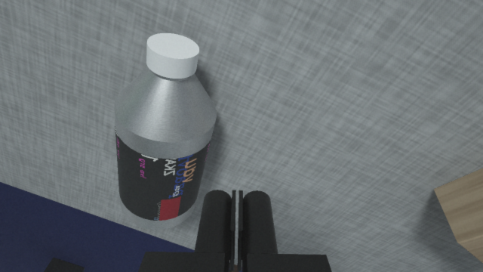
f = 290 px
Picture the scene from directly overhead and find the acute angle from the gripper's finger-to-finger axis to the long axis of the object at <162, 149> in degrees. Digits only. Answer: 77
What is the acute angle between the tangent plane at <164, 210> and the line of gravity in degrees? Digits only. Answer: 66
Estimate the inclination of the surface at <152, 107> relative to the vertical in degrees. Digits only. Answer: 55
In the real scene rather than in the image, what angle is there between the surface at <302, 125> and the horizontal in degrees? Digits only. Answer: 0
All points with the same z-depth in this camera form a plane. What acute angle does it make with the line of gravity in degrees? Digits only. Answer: 49
